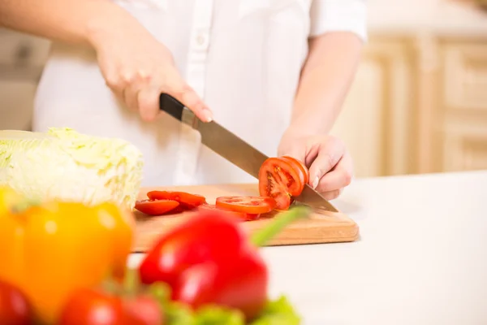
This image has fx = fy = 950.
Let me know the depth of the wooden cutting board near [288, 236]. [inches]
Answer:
approximately 39.6 in
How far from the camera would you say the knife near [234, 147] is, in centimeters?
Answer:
approximately 118.5 cm
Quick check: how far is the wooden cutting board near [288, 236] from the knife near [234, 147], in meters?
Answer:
approximately 0.212 m
